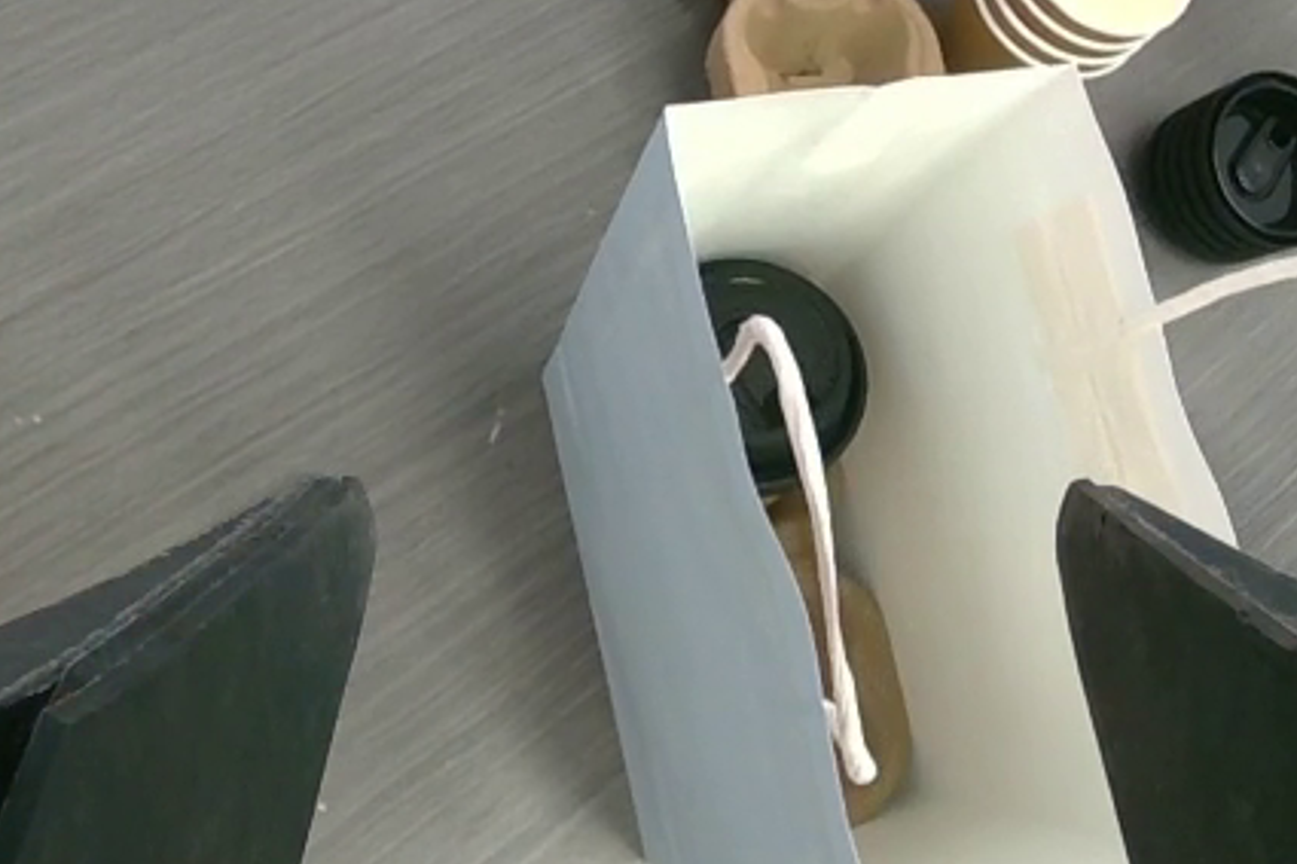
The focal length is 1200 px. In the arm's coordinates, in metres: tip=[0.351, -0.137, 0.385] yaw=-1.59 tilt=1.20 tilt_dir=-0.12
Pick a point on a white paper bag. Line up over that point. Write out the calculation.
White paper bag: at (956, 209)
Going straight down, the gripper lands at: (487, 661)
Offset right in the picture ≈ 0.120 m
Offset up in the picture ≈ 0.126 m
Picture right, in the arm's axes = (cos(yaw), sin(yaw)) = (cos(-1.59), sin(-1.59)) = (-0.019, -1.000)
Picture up, in the arm's axes = (-sin(yaw), cos(yaw)) = (1.000, -0.019)
Move = offset right × picture right + offset up × picture up = 0.120 × (-0.019, -1.000) + 0.126 × (1.000, -0.019) = (0.124, -0.122) m
Target = tip + move = (0.351, -0.137) + (0.124, -0.122) = (0.475, -0.259) m
Length of the move = √(0.124² + (-0.122)²) = 0.174 m
Already lined up (within 0.02 m)? 0.174 ≥ 0.02, so no
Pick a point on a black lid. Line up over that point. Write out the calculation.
Black lid: at (746, 285)
Going straight down, the gripper lands at: (487, 661)
Offset right in the picture ≈ 0.074 m
Offset up in the picture ≈ 0.124 m
Picture right, in the arm's axes = (cos(yaw), sin(yaw)) = (cos(-1.59), sin(-1.59)) = (-0.019, -1.000)
Picture up, in the arm's axes = (-sin(yaw), cos(yaw)) = (1.000, -0.019)
Move = offset right × picture right + offset up × picture up = 0.074 × (-0.019, -1.000) + 0.124 × (1.000, -0.019) = (0.123, -0.076) m
Target = tip + move = (0.351, -0.137) + (0.123, -0.076) = (0.474, -0.213) m
Length of the move = √(0.123² + (-0.076)²) = 0.145 m
Already lined up (within 0.02 m)? 0.145 ≥ 0.02, so no
